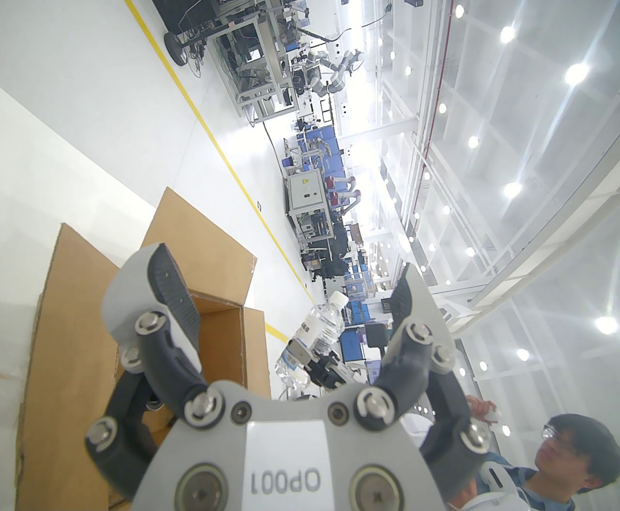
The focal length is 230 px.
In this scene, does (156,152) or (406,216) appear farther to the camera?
(406,216)

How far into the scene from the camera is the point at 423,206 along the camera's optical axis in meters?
7.405

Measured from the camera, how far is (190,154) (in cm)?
185.5

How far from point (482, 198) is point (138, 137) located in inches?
262.35

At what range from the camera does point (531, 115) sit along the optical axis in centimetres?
363.3

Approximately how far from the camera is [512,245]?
487.0 cm

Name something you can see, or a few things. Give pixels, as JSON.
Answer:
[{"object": "bottle", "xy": [317, 330]}]

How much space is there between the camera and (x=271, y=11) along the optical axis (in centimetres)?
251.9

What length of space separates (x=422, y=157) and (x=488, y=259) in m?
3.257

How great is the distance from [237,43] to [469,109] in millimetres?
4974

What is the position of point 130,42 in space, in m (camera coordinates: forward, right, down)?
(1.368, -1.065, -1.355)

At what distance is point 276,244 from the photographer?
3647mm

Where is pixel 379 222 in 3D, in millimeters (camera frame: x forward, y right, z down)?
(7413, 2727, -941)

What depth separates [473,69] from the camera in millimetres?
4406

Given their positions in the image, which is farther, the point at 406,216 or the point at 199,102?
the point at 406,216

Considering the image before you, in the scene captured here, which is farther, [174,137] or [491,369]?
[491,369]

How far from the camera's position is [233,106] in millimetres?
3056

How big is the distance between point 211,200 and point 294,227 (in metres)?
3.109
